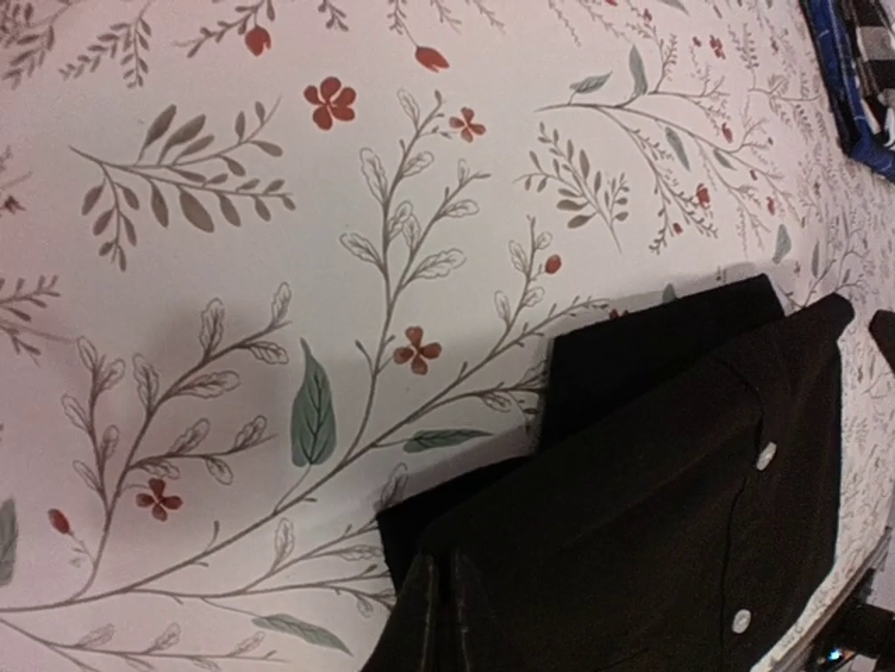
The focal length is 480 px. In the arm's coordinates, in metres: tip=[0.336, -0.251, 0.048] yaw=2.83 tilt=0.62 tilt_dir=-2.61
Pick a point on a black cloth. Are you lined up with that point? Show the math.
Black cloth: pixel (617, 553)
Spot straight below the gripper: (378, 503)
Gap right in the image ≈ 0.078 m
Gap up in the image ≈ -0.028 m
Image right, in the arm's axes = (cos(yaw), sin(yaw)) = (cos(2.83), sin(2.83)) = (-0.952, 0.307)
Image up, in the arm's axes = (-sin(yaw), cos(yaw)) = (-0.307, -0.952)
Move = gap right × image right + gap up × image up = 0.078 × (-0.952, 0.307) + (-0.028) × (-0.307, -0.952) = (-0.066, 0.051) m
Target = tip + move = (0.336, -0.251) + (-0.066, 0.051) = (0.270, -0.200) m
Distance to move = √((-0.066)² + 0.051²) = 0.083 m
Lined up (within 0.02 m)? 0.083 ≥ 0.02, so no
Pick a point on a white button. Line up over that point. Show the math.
White button: pixel (744, 616)
Spot straight below the gripper: (378, 503)
Gap right in the image ≈ 0.186 m
Gap up in the image ≈ -0.103 m
Image right, in the arm's axes = (cos(yaw), sin(yaw)) = (cos(2.83), sin(2.83)) = (-0.952, 0.307)
Image up, in the arm's axes = (-sin(yaw), cos(yaw)) = (-0.307, -0.952)
Move = gap right × image right + gap up × image up = 0.186 × (-0.952, 0.307) + (-0.103) × (-0.307, -0.952) = (-0.145, 0.155) m
Target = tip + move = (0.336, -0.251) + (-0.145, 0.155) = (0.191, -0.096) m
Distance to move = √((-0.145)² + 0.155²) = 0.212 m
Lined up to begin with (within 0.02 m)? 0.212 ≥ 0.02, so no
